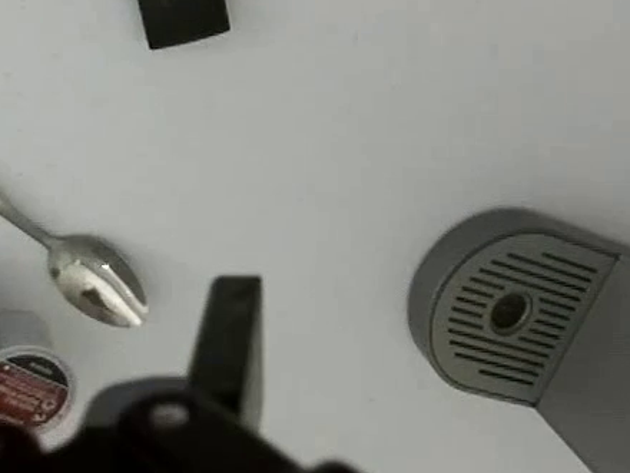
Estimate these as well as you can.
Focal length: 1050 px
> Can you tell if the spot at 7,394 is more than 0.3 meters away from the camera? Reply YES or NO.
YES
